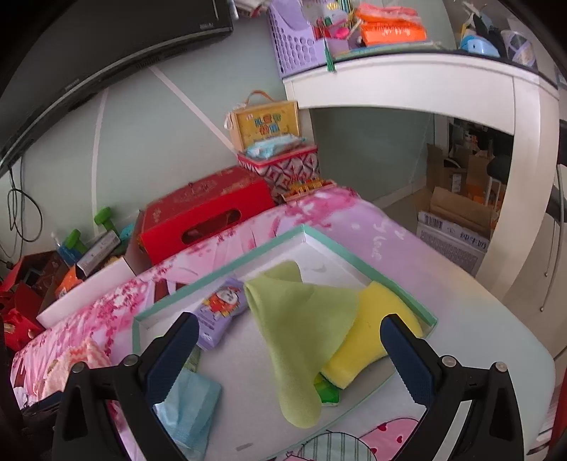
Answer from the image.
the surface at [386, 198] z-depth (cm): 117.1
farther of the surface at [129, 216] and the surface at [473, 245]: surface at [129, 216]
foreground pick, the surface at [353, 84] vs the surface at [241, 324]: surface at [241, 324]
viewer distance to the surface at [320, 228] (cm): 35.6
